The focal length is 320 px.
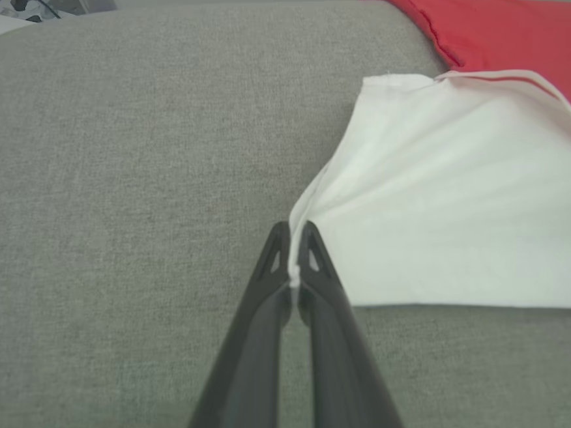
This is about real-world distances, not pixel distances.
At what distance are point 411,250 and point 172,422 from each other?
122mm

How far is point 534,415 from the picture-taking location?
124 millimetres

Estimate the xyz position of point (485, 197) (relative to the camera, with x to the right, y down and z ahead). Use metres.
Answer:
(0.094, -0.008, 0.149)

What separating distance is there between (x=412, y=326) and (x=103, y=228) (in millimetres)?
145

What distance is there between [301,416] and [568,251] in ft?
0.473

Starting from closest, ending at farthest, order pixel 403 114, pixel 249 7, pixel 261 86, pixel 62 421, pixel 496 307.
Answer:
1. pixel 62 421
2. pixel 496 307
3. pixel 403 114
4. pixel 261 86
5. pixel 249 7

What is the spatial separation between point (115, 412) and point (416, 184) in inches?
6.28

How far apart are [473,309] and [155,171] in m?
0.163

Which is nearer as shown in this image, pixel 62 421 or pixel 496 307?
pixel 62 421

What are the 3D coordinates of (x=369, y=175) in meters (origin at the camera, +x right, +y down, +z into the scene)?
(0.040, -0.018, 0.151)

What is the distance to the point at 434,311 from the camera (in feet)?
0.454

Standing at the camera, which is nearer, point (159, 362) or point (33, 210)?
point (159, 362)

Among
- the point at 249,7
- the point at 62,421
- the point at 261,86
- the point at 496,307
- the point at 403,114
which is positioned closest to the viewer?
the point at 62,421

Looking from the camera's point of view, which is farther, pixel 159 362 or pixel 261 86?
pixel 261 86

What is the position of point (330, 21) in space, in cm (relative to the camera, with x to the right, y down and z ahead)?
(3.1, -13.2, 21.4)

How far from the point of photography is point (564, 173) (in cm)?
15.1

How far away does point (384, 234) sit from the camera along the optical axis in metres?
0.145

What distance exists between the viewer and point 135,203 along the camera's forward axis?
0.152 meters

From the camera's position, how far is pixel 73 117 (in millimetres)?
174

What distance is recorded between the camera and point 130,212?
0.495ft

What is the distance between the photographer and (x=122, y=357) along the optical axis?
0.417 feet

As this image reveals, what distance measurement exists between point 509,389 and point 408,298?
53mm

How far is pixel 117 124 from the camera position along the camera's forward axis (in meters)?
0.172
